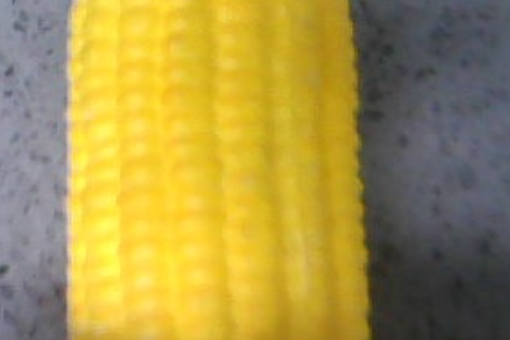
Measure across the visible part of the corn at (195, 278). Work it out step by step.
True size ≈ 4.8 cm
Edges: (69, 282), (368, 274)
Size in the image = √((368 - 69)² + (282 - 274)²) = 299 px
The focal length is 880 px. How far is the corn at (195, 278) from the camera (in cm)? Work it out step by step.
Depth = focal length · true size / size in the image = 880 · 4.8 / 299 = 14.1 cm
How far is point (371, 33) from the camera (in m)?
0.188
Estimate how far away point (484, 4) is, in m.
0.190
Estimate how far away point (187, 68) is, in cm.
13.6
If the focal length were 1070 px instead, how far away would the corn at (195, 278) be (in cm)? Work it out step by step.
Depth = focal length · true size / size in the image = 1070 · 4.8 / 299 = 17.2 cm
